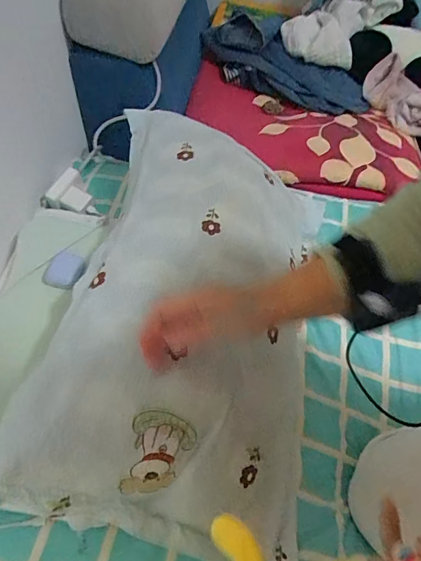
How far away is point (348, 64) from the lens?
1.07 meters

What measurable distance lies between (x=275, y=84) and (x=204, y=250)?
715 millimetres

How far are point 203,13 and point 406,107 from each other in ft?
2.01

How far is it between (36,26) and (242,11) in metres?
0.65

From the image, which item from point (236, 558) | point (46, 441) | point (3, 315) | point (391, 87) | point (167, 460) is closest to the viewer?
point (236, 558)

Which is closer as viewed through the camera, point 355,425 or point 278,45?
point 355,425

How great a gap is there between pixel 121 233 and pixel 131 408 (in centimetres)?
24.3

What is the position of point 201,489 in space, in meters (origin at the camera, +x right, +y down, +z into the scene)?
(-0.010, 0.236, 0.463)

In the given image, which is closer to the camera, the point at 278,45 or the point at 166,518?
the point at 166,518

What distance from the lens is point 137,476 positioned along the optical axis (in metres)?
0.43

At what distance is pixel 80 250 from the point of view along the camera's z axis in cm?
67.7

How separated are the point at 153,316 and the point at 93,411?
0.381ft

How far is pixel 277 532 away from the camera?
53.8cm

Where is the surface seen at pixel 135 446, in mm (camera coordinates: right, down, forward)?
(-77, 171, 421)

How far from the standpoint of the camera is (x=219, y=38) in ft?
3.55

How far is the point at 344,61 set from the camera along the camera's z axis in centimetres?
106.8

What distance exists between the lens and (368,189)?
35.25 inches

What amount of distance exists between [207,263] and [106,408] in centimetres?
21.5

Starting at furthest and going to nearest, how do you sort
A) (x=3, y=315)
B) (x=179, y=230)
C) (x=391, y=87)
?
(x=391, y=87), (x=3, y=315), (x=179, y=230)

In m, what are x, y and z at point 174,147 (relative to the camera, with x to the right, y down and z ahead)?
(-0.058, -0.216, 0.664)

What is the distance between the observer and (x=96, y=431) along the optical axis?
412 mm

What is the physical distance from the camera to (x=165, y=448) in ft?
1.42
